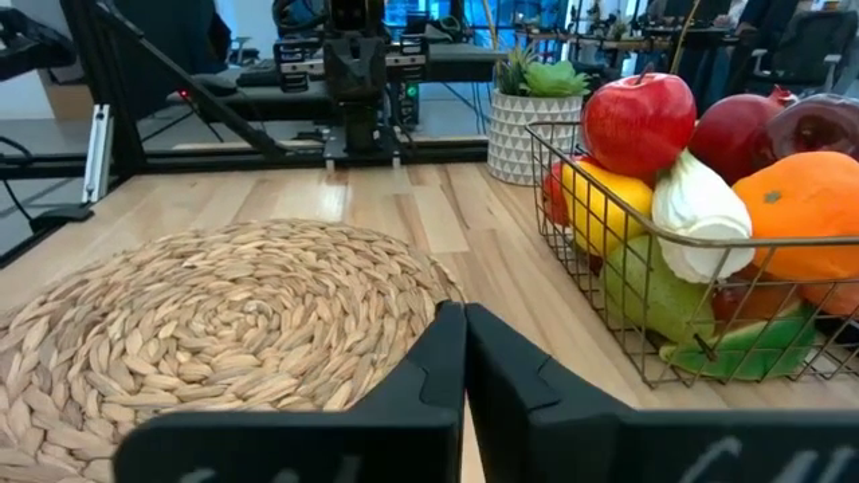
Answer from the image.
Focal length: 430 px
Query: you're the gripper. is the red apple at (x=639, y=109) less than 0.6 m from your fingertips?
Result: yes
Query: how much left or right till im lined up with the green pear at (x=675, y=295)
Use m.
Result: right: 0.154
Query: Identify whether the basket at (x=749, y=333) is left or right of the gripper in the image.
Result: right
Query: Compute the up-down displacement of the basket at (x=749, y=333) from the gripper's pointing axis in the gripper's own frame. Use m.
Result: down: 0.099
Query: Give me the range from the camera to the basket at (x=749, y=333). Use m. Just the number.
Result: 0.281
Query: How far does the hand need to go straight ahead to be even with the green pear at (x=675, y=295) (m)? Just the number.
Result: 0.161
